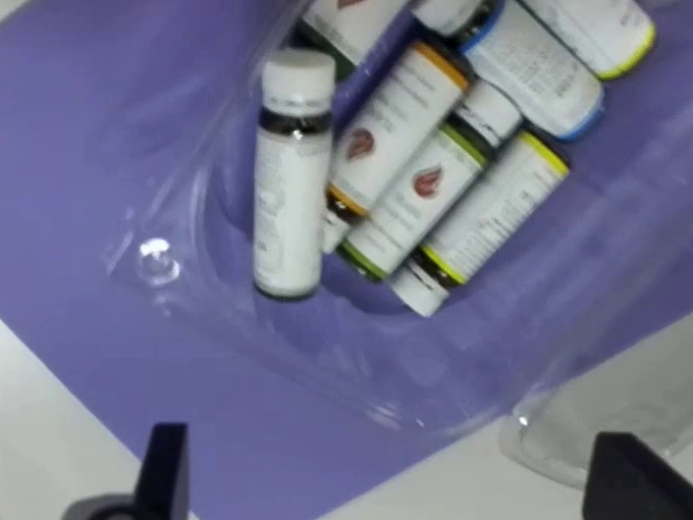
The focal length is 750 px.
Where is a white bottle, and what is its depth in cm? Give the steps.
Position in the image: (292, 193)
Opposite edges: (280, 297), (303, 49)
Span in pixels = sqrt((303 - 280)**2 + (297 - 49)**2) = 249 px
Physical span ~ 8.1 cm
Depth = focal length * physical span / span in pixels = 750 * 8.1 / 249 = 24.4 cm
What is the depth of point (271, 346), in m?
0.32
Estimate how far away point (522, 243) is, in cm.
31.3
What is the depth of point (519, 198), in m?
0.28
